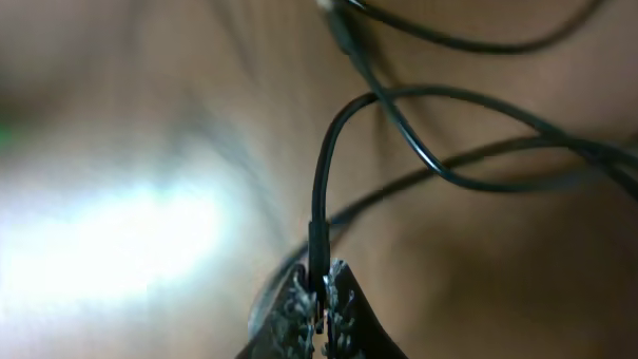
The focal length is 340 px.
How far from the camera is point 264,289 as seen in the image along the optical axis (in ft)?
0.549

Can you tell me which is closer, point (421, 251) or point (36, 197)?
point (421, 251)

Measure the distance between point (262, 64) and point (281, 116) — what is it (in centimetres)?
2.7

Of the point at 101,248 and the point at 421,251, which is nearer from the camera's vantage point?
the point at 421,251

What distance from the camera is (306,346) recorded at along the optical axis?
59 millimetres

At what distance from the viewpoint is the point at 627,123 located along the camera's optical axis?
0.481 feet

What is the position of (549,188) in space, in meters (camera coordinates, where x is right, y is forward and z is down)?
(0.101, 0.151, 0.004)

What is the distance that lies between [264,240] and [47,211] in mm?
125

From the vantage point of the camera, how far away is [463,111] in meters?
0.155

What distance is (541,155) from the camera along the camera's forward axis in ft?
0.495

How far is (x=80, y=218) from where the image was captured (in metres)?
0.182

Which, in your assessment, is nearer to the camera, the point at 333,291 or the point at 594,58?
the point at 333,291

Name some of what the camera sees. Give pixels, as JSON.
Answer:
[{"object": "black cable", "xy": [320, 199]}]

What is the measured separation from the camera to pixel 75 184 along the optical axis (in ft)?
0.596

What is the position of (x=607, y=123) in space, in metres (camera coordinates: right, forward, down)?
(0.124, 0.148, -0.024)

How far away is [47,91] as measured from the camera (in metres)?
0.183

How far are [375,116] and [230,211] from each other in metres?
0.084

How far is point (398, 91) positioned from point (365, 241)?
7.1 centimetres
